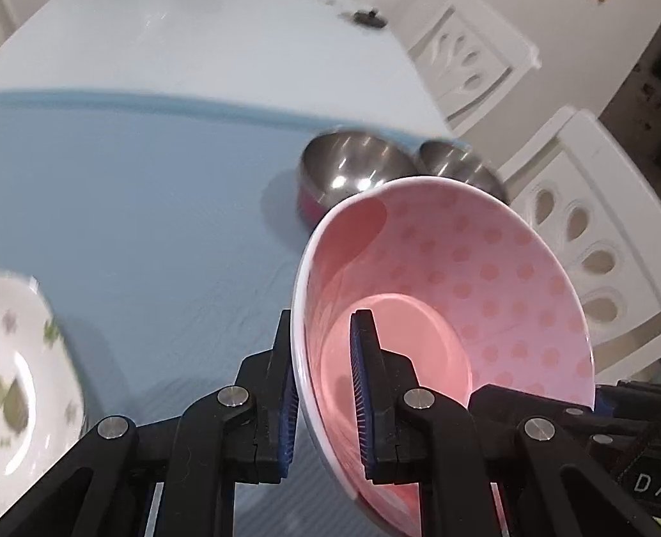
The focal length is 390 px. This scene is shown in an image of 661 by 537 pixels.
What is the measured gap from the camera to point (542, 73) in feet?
3.57

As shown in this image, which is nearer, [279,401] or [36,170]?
[279,401]

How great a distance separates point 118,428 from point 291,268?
272 mm

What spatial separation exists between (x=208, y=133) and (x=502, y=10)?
1.01 m

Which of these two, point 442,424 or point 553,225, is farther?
point 553,225

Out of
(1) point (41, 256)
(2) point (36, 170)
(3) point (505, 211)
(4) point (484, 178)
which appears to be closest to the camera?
(3) point (505, 211)

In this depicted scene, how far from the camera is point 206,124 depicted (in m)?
0.41

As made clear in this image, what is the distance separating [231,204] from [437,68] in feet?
2.12

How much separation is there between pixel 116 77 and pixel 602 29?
1449 millimetres

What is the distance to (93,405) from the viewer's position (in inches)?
8.90

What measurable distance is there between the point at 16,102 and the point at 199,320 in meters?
0.37

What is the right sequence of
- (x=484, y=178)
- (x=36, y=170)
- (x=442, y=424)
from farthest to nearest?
(x=484, y=178), (x=36, y=170), (x=442, y=424)

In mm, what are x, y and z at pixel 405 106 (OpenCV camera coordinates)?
(121, -254, 575)

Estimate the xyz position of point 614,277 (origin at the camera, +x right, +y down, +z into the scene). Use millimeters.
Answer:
(357, 23, 400)

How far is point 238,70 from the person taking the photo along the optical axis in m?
0.50

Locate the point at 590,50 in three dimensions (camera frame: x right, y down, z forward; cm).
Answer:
(93.3, -73.4, 99.7)

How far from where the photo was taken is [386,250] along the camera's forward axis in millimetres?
163

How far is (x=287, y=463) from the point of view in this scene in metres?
0.07

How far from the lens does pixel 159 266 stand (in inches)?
11.81

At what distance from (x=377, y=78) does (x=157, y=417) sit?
594mm

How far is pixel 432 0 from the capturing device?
0.86 metres

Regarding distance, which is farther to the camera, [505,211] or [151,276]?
[151,276]

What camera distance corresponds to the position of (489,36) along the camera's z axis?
63.0 cm
